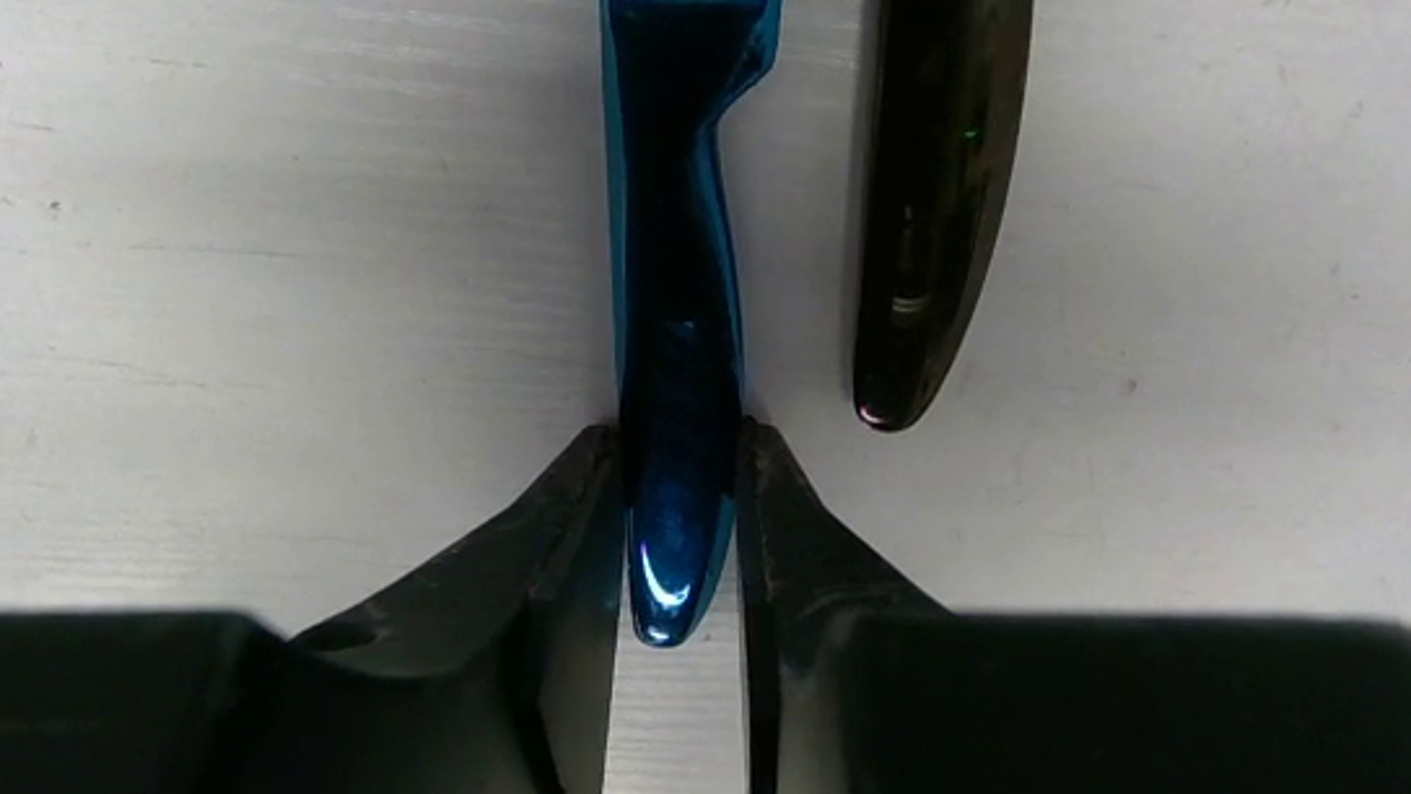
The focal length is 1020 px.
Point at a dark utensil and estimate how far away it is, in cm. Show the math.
Position in the image: (945, 89)
Edges: (868, 58), (1026, 71)
Size in the image = √((1026 − 868)² + (71 − 58)²) = 159 px
Physical size ≈ 1.7 cm
Distance = focal length × physical size / size in the image = 1020 × 1.7 / 159 = 10.9 cm
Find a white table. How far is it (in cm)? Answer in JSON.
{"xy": [219, 89], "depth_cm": 11.5}
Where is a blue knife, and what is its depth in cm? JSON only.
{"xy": [686, 167], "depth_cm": 11.7}
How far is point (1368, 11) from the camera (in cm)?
11.2
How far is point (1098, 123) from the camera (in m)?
0.120
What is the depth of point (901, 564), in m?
0.166
